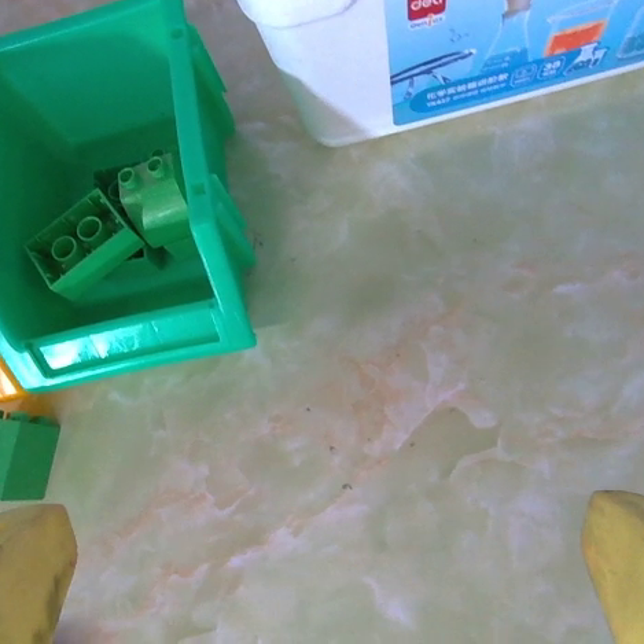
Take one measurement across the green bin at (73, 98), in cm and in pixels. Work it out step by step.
Actual size ≈ 18.2 cm
Edges: (56, 22), (129, 369)
Size in the image = √((129 − 56)² + (369 − 22)²) = 355 px
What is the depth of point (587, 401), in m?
0.24
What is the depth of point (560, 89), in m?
0.29
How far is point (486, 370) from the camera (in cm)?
25.8
